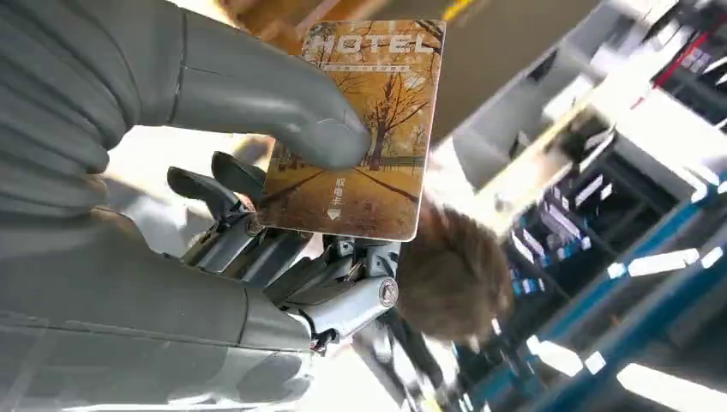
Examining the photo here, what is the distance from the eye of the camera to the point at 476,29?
44.0 cm

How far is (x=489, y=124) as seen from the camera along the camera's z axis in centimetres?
249.8

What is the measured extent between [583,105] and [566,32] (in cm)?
238.3

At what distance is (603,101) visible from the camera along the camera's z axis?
8.057ft

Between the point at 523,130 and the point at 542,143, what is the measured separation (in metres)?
0.15

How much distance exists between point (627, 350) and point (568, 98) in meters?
2.21

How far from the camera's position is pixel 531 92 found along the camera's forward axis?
247.0 centimetres

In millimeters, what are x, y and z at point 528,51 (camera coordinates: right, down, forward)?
(176, -168, 394)

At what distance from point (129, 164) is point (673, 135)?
215.34 inches

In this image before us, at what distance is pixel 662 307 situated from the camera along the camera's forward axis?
3065 millimetres

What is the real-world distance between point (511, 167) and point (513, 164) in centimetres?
2.8

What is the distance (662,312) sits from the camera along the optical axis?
306.9 cm

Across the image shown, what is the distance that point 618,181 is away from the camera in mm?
5029

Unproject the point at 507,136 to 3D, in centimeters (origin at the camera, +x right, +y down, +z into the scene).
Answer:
(94.9, -47.8, 245.5)

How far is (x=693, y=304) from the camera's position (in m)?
3.08

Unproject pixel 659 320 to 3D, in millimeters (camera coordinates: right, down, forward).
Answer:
(2486, 939, 3086)

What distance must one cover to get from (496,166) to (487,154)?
0.10 metres

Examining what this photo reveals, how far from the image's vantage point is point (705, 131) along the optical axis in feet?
13.59
